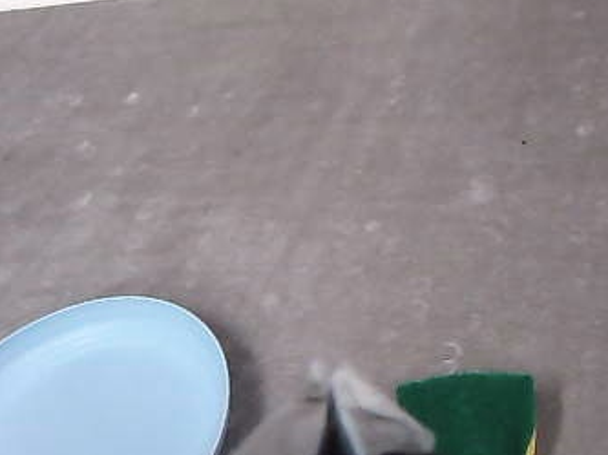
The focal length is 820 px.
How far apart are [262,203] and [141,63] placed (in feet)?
0.918

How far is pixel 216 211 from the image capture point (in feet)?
1.974

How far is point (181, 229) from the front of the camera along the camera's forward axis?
1.964 feet

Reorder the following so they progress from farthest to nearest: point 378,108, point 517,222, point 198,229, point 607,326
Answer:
1. point 378,108
2. point 198,229
3. point 517,222
4. point 607,326

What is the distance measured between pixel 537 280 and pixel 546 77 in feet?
0.657

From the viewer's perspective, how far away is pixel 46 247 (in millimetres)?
629

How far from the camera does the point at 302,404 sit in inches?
4.52

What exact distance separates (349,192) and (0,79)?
18.26 inches

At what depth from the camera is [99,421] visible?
486 millimetres

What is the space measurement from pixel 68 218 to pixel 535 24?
40.2 centimetres

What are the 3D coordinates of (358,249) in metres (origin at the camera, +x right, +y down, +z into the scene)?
(0.036, 0.014, 0.532)

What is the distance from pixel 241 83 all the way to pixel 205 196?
146 millimetres

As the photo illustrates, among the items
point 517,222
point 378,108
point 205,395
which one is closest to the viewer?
point 205,395

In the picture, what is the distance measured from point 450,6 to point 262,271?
321mm

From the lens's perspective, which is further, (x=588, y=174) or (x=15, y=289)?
(x=15, y=289)

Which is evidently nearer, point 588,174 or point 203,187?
point 588,174

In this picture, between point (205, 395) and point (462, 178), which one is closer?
point (205, 395)

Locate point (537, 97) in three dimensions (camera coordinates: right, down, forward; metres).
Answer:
(0.169, -0.094, 0.590)

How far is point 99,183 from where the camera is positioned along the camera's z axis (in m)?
0.670

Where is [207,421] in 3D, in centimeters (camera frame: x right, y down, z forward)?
(-5.3, 10.7, 45.7)

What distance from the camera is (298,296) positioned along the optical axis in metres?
0.518

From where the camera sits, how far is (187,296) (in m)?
0.546

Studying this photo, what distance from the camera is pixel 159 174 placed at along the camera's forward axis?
655mm
